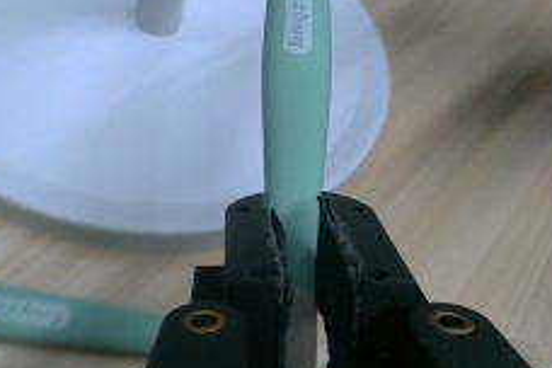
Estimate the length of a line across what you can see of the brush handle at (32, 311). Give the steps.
Physical size: about 1.4 cm
Opposite edges: (28, 342), (36, 291)
Size in pixels = sqrt((36 - 28)^2 + (342 - 291)^2) = 52 px
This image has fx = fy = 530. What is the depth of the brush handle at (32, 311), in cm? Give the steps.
Distance from the camera = focal length * physical size / size in pixels = 530 * 1.4 / 52 = 14.3 cm
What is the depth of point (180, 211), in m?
0.18
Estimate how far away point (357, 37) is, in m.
0.25
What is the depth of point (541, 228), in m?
0.22
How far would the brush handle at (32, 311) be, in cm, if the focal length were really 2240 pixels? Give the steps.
Distance from the camera = focal length * physical size / size in pixels = 2240 * 1.4 / 52 = 60.3 cm
